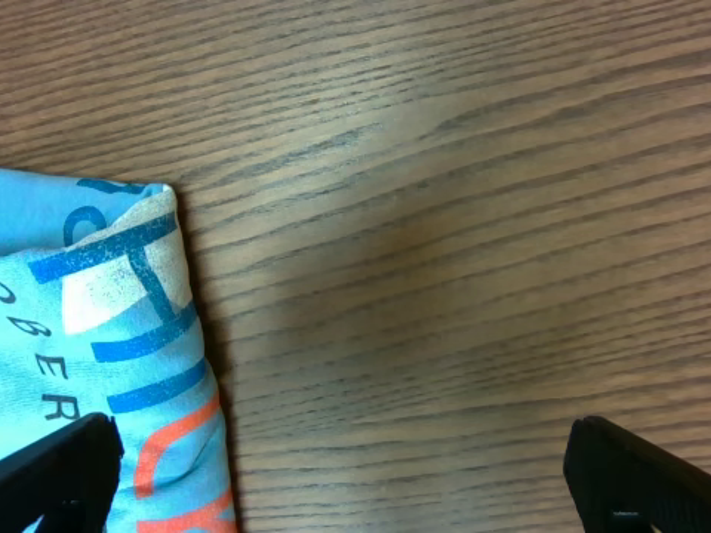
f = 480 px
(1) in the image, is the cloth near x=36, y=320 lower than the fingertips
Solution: no
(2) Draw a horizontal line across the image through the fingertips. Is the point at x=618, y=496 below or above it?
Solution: below
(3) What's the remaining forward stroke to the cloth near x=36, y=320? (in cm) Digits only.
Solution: 6.7
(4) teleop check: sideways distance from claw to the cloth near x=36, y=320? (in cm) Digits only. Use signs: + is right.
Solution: -10.4
